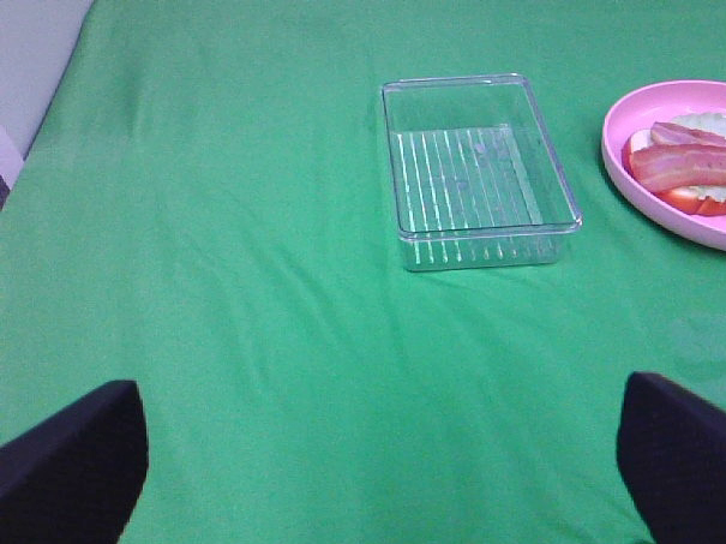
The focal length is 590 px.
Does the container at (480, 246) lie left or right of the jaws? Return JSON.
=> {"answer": "right"}
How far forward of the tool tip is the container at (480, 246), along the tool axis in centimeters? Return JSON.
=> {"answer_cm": 33.2}
